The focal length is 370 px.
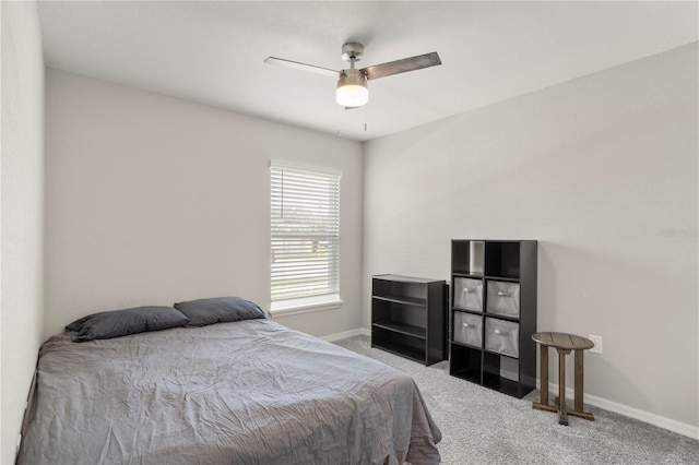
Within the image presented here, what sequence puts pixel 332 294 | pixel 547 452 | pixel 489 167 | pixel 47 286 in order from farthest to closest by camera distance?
pixel 332 294, pixel 489 167, pixel 47 286, pixel 547 452

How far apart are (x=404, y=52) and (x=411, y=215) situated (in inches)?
84.3

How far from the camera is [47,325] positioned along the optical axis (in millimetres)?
2840

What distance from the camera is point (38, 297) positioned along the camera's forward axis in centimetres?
246

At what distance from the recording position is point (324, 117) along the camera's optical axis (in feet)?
13.0

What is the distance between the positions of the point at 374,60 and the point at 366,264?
9.29ft

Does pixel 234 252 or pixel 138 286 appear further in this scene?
pixel 234 252

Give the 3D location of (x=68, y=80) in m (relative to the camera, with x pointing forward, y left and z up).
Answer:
(2.94, 2.23, 1.21)

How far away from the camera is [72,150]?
2.96 metres

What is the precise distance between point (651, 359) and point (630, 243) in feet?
2.75

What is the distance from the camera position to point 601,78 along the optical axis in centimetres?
292

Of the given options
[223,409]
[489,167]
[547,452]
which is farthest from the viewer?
[489,167]

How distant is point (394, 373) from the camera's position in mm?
2020

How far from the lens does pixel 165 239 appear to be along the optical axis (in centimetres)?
341

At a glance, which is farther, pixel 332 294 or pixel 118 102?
pixel 332 294

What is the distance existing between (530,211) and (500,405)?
1.68 m

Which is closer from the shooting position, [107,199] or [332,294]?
[107,199]

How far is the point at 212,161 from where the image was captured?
12.2 ft

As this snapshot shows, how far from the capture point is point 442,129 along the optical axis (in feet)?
13.4

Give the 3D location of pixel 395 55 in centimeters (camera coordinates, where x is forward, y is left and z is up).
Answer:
(262, -33, 125)

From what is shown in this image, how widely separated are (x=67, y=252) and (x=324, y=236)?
2581 millimetres

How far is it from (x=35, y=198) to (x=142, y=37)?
3.97 ft

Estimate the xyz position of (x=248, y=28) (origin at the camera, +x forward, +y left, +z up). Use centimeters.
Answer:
(233, 63, 128)
